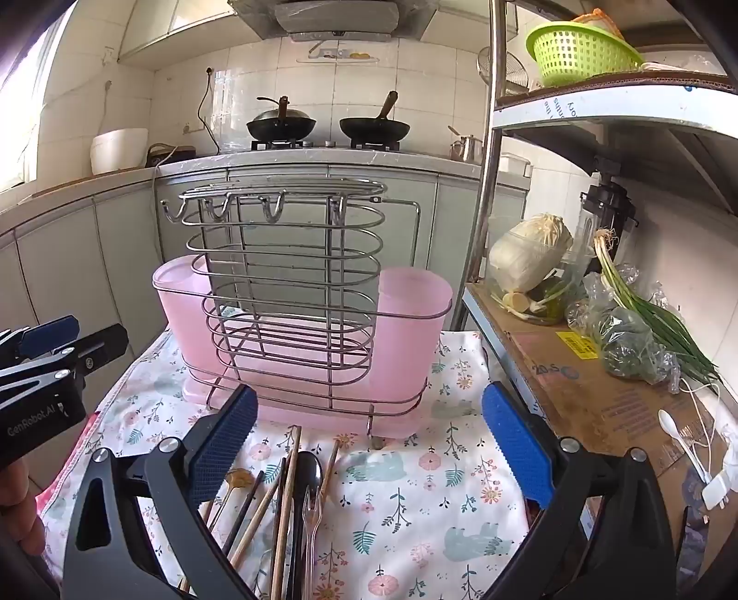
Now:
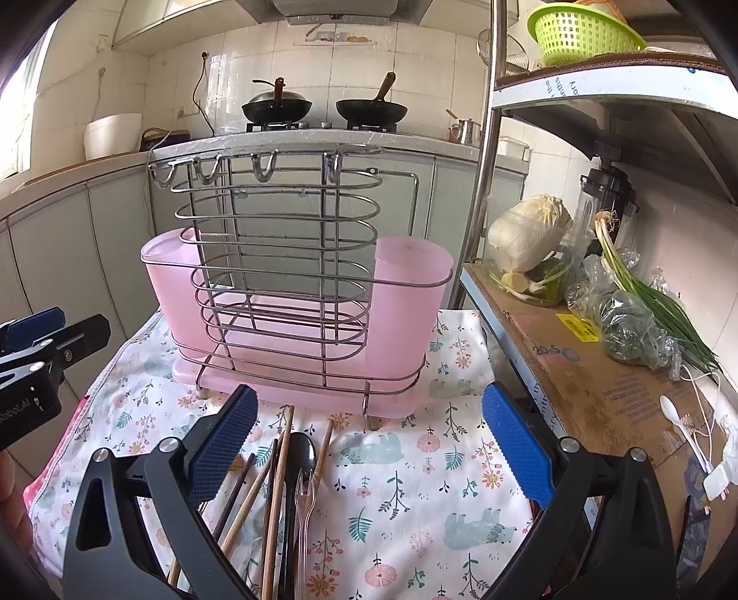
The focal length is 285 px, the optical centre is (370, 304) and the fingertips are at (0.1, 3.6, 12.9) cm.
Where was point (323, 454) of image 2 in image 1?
[329, 472]
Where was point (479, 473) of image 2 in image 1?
[478, 489]
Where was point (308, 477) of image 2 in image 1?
[315, 493]
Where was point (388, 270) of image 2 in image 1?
[391, 303]
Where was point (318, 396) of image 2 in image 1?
[324, 417]
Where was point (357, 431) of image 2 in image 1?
[361, 450]
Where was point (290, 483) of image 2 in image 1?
[298, 499]
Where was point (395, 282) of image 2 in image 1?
[398, 315]
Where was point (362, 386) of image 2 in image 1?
[366, 408]
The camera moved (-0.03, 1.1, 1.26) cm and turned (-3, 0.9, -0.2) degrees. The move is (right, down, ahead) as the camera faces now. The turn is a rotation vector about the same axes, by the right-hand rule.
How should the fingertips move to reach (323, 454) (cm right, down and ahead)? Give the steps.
In image 1: (329, 472)
Lens distortion: too large to triangulate
Estimated depth ≈ 22.3 cm
Right of the camera ≈ -4.1 cm
Down from the camera ≈ 13.2 cm
Offset = (right, down, depth) - fingertips = (-4.1, 13.2, 22.3) - (0.1, 3.6, 12.9) = (-4.2, 9.6, 9.4) cm
Would closing now pinch that exact spot? no
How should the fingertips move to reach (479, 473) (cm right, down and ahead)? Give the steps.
In image 1: (478, 489)
Lens distortion: too large to triangulate
Estimated depth ≈ 21.4 cm
Right of the camera ≈ 10.0 cm
Down from the camera ≈ 15.5 cm
Offset = (right, down, depth) - fingertips = (10.0, 15.5, 21.4) - (0.1, 3.6, 12.9) = (9.9, 11.9, 8.5) cm
Would closing now pinch that exact spot? no
